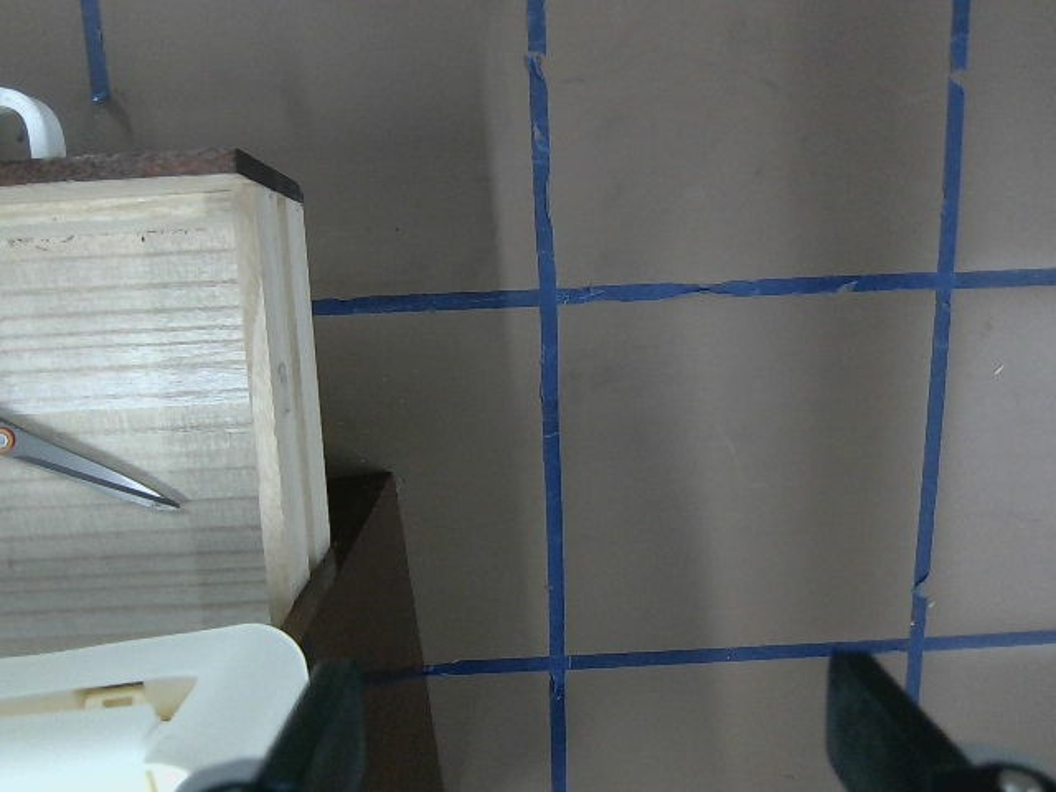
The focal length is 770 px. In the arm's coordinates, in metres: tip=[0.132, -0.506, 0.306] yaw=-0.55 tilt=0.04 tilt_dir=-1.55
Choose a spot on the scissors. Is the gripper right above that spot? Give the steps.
Scissors: pixel (20, 444)
Where the gripper would land: (540, 416)
Gap right in the picture ≈ -0.235 m
Gap up in the picture ≈ 0.016 m (as if seen from straight overhead; perspective puts the point's pixel below the landing spot)
Picture right, in the arm's axes = (cos(yaw), sin(yaw)) = (cos(-0.55), sin(-0.55)) = (0.853, -0.523)
Picture up, in the arm's axes = (-sin(yaw), cos(yaw)) = (0.523, 0.853)
Move = gap right × picture right + gap up × picture up = -0.235 × (0.853, -0.523) + 0.016 × (0.523, 0.853) = (-0.192, 0.137) m
New position = tip + move = (0.132, -0.506) + (-0.192, 0.137) = (-0.060, -0.369) m
Length of the move = √((-0.192)² + 0.137²) = 0.236 m
Lined up (within 0.02 m)? 0.236 ≥ 0.02, so no
